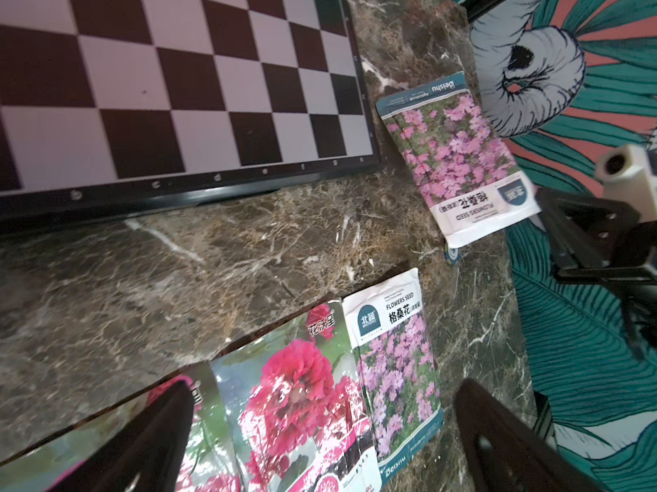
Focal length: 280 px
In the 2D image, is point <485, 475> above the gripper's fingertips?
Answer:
No.
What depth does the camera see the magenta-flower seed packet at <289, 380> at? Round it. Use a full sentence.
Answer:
Looking through the camera, the magenta-flower seed packet at <289, 380> is about 8 inches away.
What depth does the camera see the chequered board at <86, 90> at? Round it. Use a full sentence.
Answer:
Looking through the camera, the chequered board at <86, 90> is about 5 inches away.
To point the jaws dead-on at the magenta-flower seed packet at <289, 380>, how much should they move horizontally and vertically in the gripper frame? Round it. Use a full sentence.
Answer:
To line the gripper up with the magenta-flower seed packet at <289, 380> in its own frame, it should move 1 inch left and 4 inches down.
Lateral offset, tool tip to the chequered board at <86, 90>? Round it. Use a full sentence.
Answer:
I need to move sideways to line up with the chequered board at <86, 90>, and the move is 4 inches left.
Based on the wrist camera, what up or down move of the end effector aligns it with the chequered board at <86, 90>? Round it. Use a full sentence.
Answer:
The up/down offset of the chequered board at <86, 90> from the tool axis, in the gripper frame, is 3 inches up.
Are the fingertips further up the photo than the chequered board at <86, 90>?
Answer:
No.
